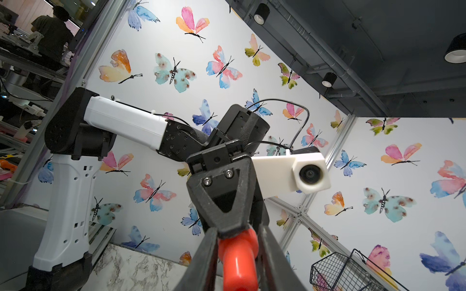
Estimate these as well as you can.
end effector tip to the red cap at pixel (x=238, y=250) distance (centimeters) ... 1.1
